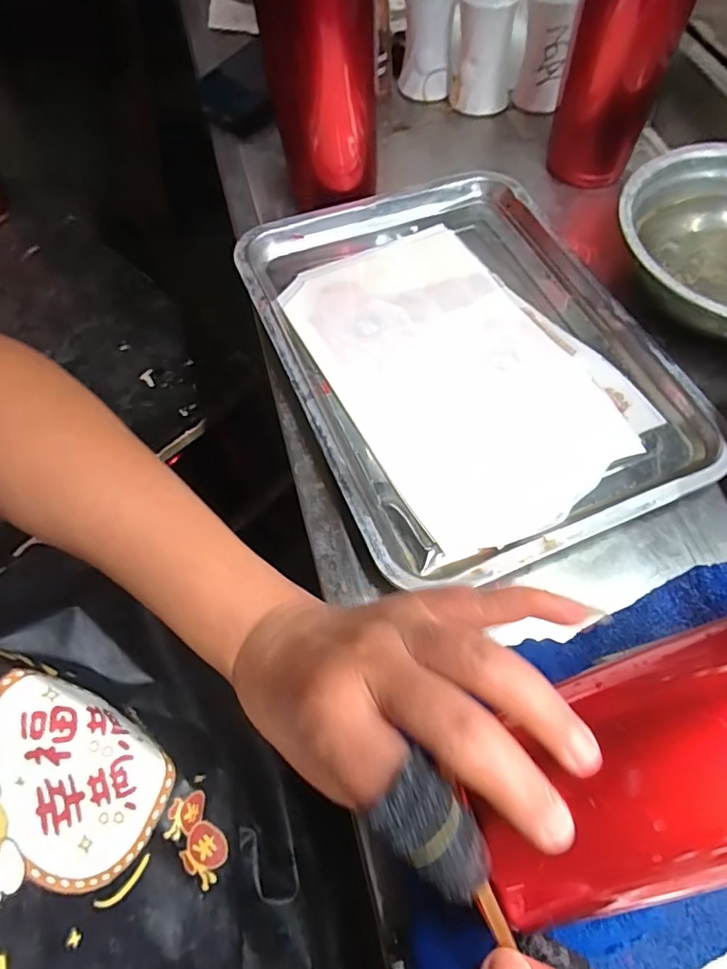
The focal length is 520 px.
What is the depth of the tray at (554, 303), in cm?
38.3
